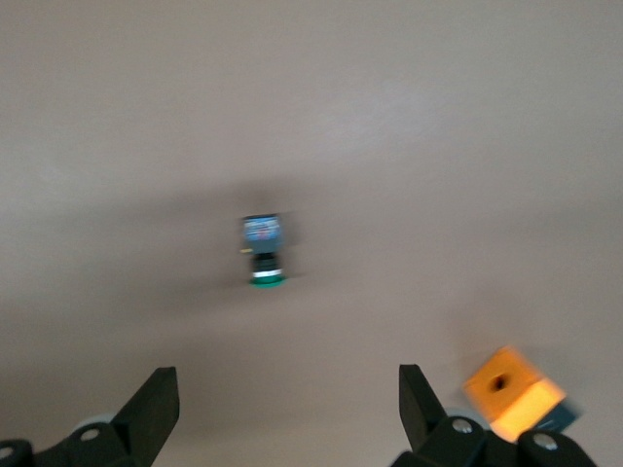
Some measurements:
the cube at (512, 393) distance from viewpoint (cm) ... 40.7
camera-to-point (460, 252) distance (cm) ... 43.8
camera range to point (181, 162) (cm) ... 41.4
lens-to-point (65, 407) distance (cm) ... 47.0
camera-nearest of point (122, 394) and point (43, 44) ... point (43, 44)
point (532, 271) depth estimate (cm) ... 44.4
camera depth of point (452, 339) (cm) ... 46.0
